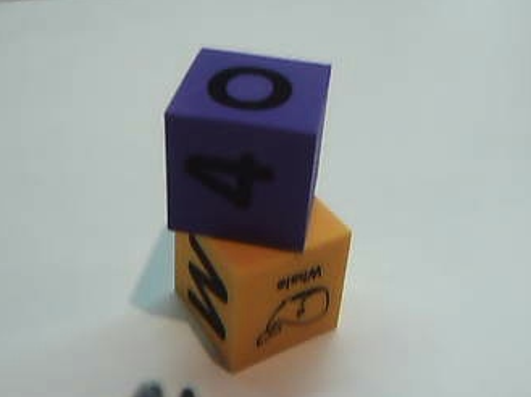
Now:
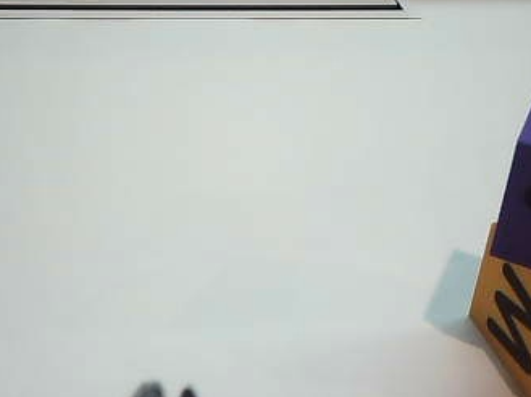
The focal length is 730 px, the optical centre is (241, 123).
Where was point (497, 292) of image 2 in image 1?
[189, 263]
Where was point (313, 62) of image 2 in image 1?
[29, 45]
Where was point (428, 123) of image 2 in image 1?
[147, 95]
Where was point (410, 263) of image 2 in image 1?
[119, 247]
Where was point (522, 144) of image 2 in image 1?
[169, 115]
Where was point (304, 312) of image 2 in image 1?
out of view
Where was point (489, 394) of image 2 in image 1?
[190, 367]
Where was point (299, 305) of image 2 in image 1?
out of view
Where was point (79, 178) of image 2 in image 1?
out of view
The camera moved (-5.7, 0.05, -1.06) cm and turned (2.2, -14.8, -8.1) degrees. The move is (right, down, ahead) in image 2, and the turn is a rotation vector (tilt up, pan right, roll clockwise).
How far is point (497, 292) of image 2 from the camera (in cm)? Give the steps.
In image 1: (189, 263)
Lens distortion: small
Without the rotation = (189, 263) rotated by (-2.2, 14.8, 8.1) degrees = (357, 299)
Parallax in x = 357 − 497 = -140 px
Pixels from centre = 357 − 241 = 116 px
Depth = (focal length × move right − pixels from centre × move ahead) ÷ parallax = (730 × (-5.7) − 116 × (-1.06)) ÷ (-140) = (-4161 − (-122.96)) ÷ (-140) = -4038.04 ÷ (-140) = 28.8 cm
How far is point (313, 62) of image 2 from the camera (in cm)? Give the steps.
In image 1: (29, 45)
Lens distortion: small
Without the rotation = (29, 45) rotated by (-2.2, 14.8, 8.1) degrees = (234, 61)
Parallax in x = 234 − 313 = -79 px
Pixels from centre = 234 − 241 = -7 px
Depth = (focal length × move right − pixels from centre × move ahead) ÷ parallax = (730 × (-5.7) − (-7) × (-1.06)) ÷ (-79) = (-4161 − 7.42) ÷ (-79) = -4168.42 ÷ (-79) = 52.8 cm
